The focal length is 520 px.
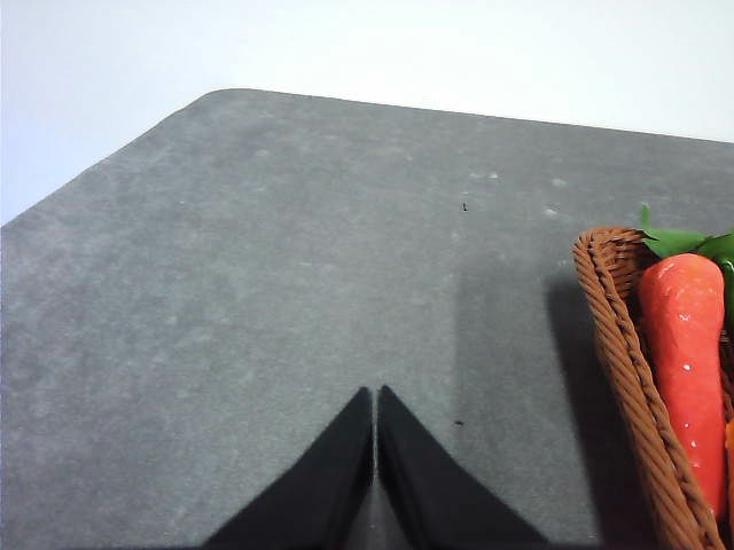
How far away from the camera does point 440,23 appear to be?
2.179 ft

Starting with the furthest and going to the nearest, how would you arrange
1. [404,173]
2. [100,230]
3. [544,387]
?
[404,173] > [100,230] > [544,387]

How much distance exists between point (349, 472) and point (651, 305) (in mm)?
248

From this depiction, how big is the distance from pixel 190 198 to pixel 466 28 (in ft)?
1.385

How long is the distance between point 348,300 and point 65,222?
23.7 centimetres

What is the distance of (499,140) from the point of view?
0.647 metres

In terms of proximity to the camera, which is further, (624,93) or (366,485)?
(624,93)

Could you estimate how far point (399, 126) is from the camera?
667mm

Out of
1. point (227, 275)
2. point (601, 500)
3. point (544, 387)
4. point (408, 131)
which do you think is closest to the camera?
point (601, 500)

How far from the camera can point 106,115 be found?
790mm

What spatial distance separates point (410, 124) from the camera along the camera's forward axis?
0.679 meters

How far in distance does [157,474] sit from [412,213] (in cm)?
29.9

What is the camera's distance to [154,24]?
71.2cm

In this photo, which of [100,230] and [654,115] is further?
[654,115]

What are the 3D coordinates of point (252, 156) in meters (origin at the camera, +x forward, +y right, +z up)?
(0.546, -0.135, 0.123)

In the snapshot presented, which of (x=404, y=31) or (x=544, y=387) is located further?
(x=404, y=31)

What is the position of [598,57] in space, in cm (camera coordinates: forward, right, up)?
(66.2, 27.3, 27.4)

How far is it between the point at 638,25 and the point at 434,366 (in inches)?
22.08

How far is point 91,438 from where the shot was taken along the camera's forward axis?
0.250 m

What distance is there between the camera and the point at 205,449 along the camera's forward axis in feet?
0.820

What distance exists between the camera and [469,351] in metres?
0.321

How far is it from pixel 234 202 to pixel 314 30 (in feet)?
1.138

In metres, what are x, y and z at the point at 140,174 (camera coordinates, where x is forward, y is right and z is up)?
(0.491, -0.226, 0.093)
